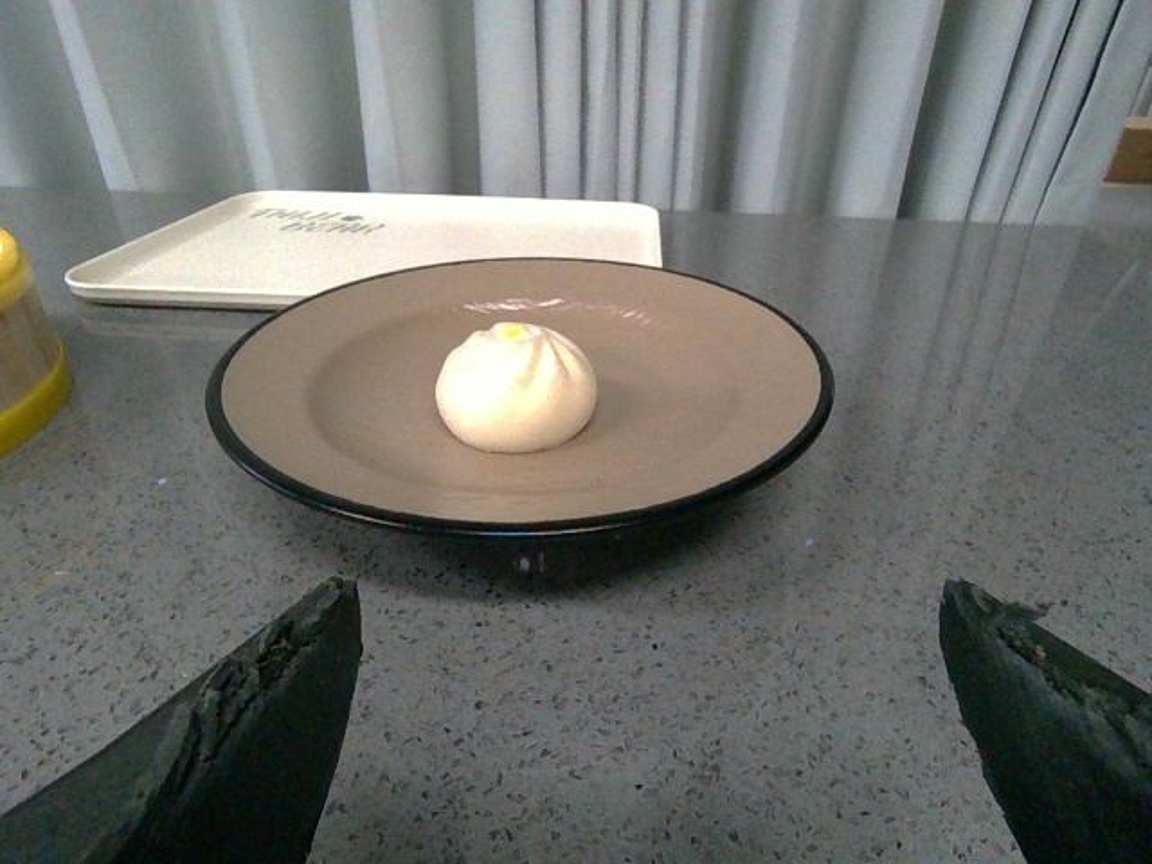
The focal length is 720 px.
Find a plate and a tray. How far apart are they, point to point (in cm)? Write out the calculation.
Plate: pixel (713, 386), depth ≈ 28.8 cm
Tray: pixel (261, 251), depth ≈ 53.9 cm
Gap across the image ≈ 31.7 cm
Depth gap = 53.9 - 28.8 = 25.1 cm
Total distance = √(gap across the image² + depth gap²) = √(31.7² + 25.1²) = 40.4 cm
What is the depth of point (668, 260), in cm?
54.5
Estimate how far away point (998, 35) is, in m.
0.591
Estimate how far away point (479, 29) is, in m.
0.628
